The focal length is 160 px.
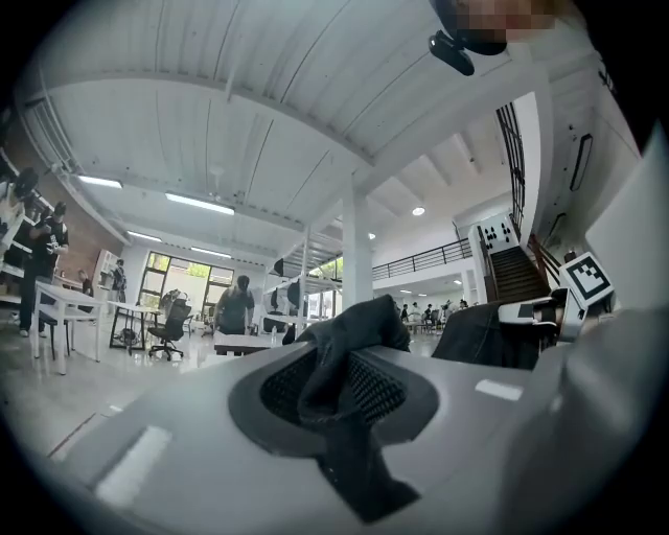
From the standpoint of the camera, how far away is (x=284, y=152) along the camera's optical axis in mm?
1690

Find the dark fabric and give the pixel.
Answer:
(341, 382)

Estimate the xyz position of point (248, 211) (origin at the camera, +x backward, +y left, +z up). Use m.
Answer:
(-2.659, 1.519, 0.980)

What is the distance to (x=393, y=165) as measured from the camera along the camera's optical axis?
5.119 feet

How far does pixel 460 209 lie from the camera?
5.91 meters

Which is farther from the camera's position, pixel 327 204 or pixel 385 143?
pixel 327 204

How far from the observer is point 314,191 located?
2388 mm

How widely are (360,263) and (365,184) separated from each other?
3.503ft

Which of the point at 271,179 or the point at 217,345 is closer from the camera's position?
the point at 217,345

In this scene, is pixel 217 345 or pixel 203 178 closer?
pixel 217 345

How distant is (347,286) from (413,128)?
185.0 cm

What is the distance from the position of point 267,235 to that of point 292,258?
1.98 meters

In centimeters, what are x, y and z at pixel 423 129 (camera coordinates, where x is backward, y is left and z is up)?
(-113.0, -92.4, 133.7)

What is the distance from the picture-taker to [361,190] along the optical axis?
1.98 metres

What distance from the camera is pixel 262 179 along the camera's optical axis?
2100 millimetres

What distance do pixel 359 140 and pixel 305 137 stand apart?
24.22 inches

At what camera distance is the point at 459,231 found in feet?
22.53

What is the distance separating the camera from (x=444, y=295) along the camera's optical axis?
6883 mm
